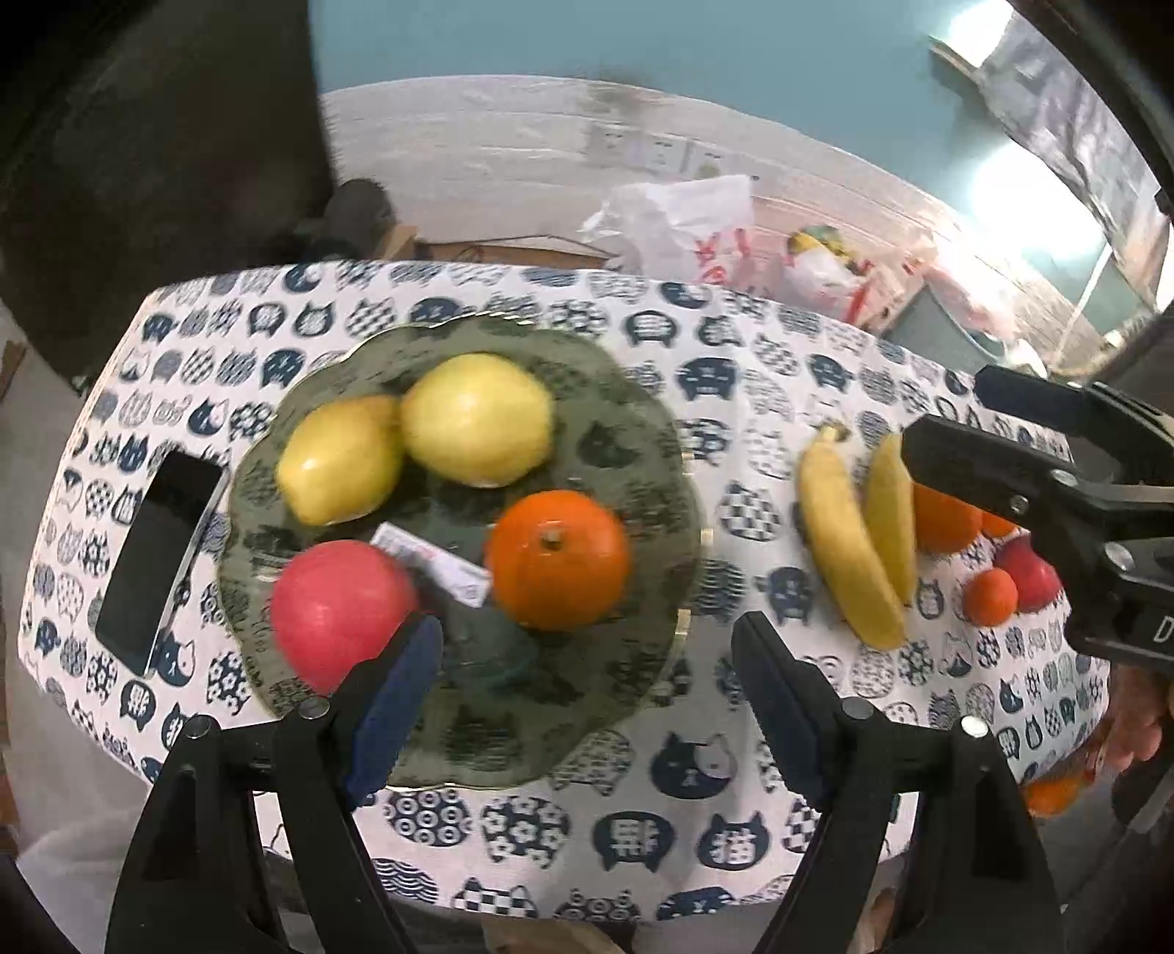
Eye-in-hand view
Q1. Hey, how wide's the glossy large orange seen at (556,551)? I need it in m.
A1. Just about 0.06 m.

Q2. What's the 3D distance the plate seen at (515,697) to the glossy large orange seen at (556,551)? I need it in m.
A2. They're about 0.08 m apart.

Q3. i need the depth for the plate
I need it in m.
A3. Somewhere near 0.21 m.

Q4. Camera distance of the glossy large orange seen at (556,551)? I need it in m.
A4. 0.18 m, roughly.

